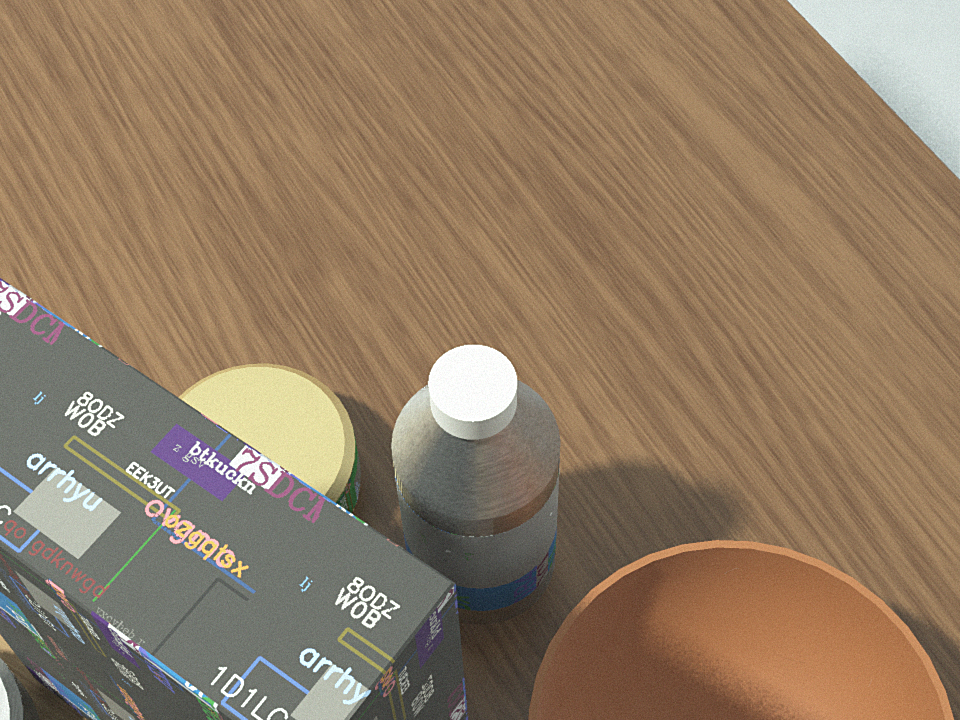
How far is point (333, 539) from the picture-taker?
41.8cm

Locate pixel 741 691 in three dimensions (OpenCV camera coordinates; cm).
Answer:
(10.3, 13.0, 61.1)

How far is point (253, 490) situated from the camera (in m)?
0.43

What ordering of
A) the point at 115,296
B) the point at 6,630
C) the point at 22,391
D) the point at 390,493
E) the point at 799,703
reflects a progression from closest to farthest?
1. the point at 22,391
2. the point at 6,630
3. the point at 799,703
4. the point at 390,493
5. the point at 115,296

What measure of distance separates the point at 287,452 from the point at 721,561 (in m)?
0.18

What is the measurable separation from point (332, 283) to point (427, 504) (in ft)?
0.65

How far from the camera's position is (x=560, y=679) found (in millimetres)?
575

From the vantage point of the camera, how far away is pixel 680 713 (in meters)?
0.61

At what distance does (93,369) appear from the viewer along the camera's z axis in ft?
1.47

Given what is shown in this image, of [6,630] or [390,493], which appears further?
[390,493]

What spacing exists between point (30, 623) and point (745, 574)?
26.3 cm

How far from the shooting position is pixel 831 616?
0.59 metres

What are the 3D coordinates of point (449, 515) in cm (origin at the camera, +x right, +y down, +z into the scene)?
(-1.1, 5.5, 55.0)

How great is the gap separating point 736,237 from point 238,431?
252 mm

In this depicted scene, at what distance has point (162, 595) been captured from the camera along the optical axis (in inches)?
16.17

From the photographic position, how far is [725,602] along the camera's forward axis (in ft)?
1.98

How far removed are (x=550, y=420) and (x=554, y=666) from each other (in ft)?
0.29

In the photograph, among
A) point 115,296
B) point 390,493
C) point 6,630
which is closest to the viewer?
point 6,630

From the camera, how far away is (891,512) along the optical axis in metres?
0.66

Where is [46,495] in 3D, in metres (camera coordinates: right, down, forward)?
(-0.119, 0.037, 0.427)

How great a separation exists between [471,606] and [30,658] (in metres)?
0.17

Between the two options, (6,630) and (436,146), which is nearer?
(6,630)

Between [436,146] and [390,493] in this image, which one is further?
[436,146]
